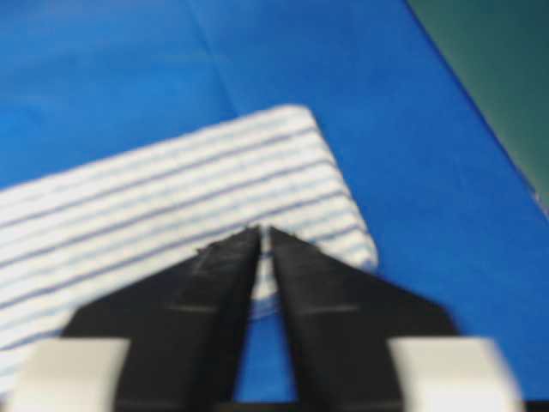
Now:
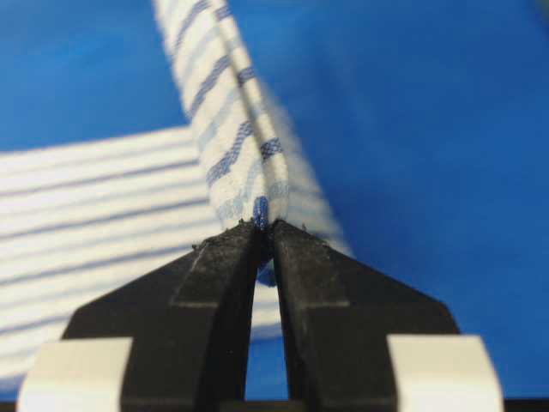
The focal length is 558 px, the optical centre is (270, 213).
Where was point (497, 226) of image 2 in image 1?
[415, 249]
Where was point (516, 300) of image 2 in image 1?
hidden
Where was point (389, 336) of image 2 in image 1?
on the gripper
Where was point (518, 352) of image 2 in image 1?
hidden
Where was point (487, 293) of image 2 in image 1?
hidden
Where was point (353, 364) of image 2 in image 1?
on the gripper
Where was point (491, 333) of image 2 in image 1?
hidden
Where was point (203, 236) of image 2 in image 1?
hidden
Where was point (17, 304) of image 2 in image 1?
out of view
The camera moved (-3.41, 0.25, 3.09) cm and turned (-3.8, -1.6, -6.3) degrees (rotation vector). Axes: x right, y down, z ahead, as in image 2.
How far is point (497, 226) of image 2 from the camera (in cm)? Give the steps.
Same point in image 1: (415, 249)
Lens distortion: small
With the camera's turn undone = (415, 249) rotated by (3.8, 1.6, 6.3) degrees = (428, 229)
Parallax in x = 428 - 497 = -69 px
Pixels from centre = 428 - 270 = 158 px
Depth = (focal length · move right - pixels from centre · move ahead) / parallax = (558 · (-3.41) - 158 · 3.09) / (-69) = (-1902.78 - 488.22) / (-69) = -2391 / (-69) = 34.7 cm
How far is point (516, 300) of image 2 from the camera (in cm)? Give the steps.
Same point in image 1: hidden, so can't triangulate
Depth by eye ≈ 32.7 cm
